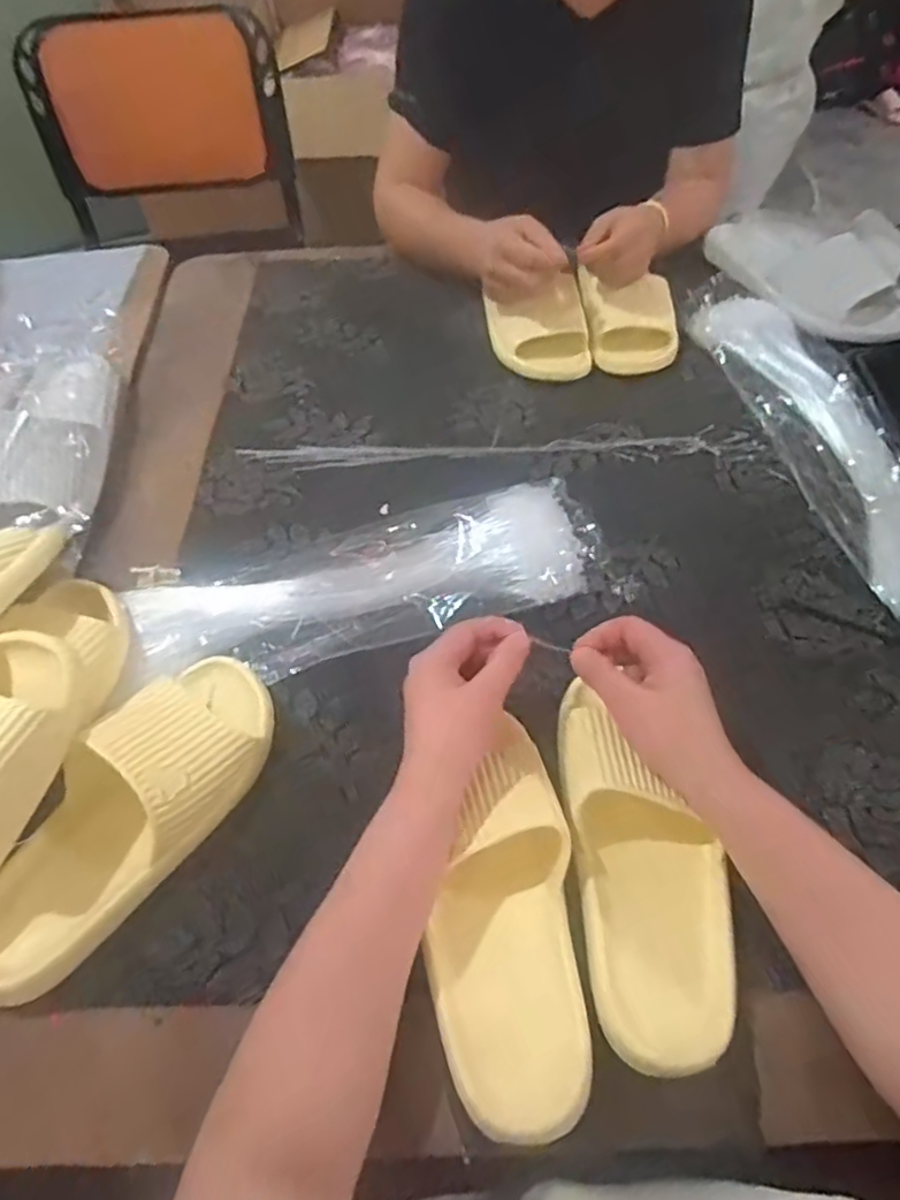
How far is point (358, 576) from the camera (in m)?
0.587
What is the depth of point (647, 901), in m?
0.422
